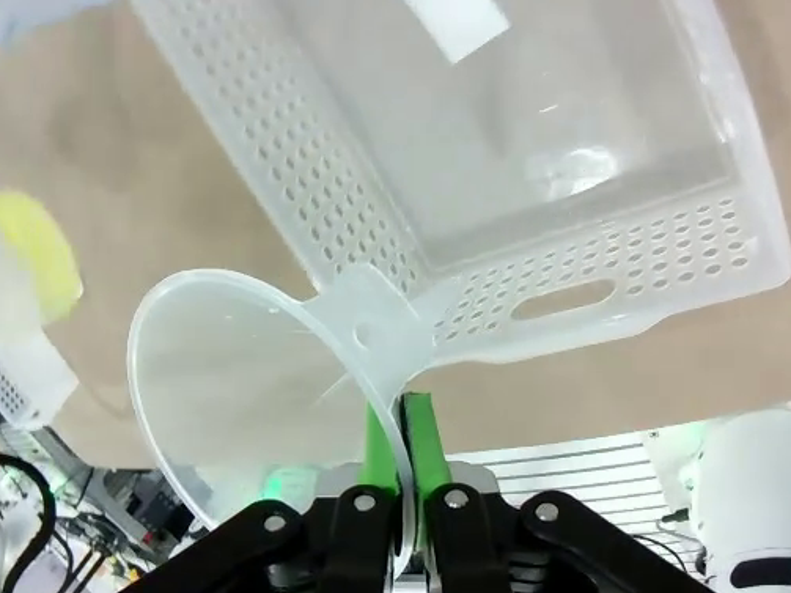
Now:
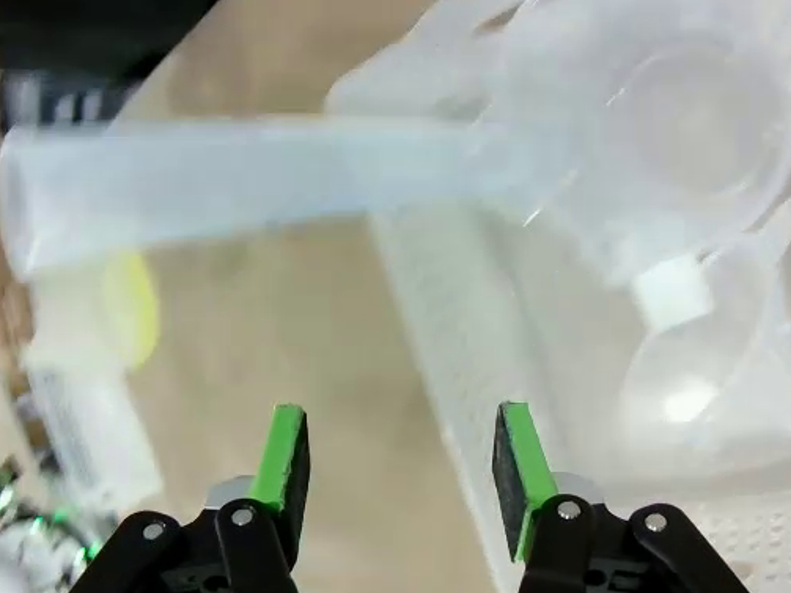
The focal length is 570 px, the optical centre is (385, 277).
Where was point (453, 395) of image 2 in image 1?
[261, 179]
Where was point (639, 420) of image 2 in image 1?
[463, 163]
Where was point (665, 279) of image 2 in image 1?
[446, 14]
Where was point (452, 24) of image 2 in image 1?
out of view
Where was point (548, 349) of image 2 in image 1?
[354, 116]
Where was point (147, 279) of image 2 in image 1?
out of view
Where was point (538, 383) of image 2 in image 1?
[355, 152]
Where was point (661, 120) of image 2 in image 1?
out of view
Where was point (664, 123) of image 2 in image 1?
out of view
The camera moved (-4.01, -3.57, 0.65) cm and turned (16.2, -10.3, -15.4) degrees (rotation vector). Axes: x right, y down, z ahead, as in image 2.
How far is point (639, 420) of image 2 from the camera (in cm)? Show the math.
Match in image 1: (463, 163)
Lens distortion: too large to triangulate
Depth by eye ≈ 28.3 cm
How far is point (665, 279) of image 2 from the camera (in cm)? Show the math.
Match in image 1: (446, 14)
Lens distortion: too large to triangulate
Depth by eye ≈ 26.1 cm
